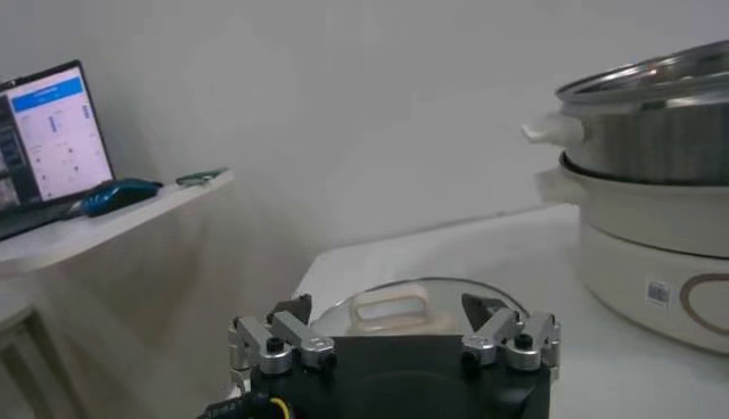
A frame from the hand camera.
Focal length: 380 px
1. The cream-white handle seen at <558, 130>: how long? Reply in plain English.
close to 5.8 cm
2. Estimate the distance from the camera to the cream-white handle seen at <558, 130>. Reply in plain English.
Estimated at 34.6 cm.
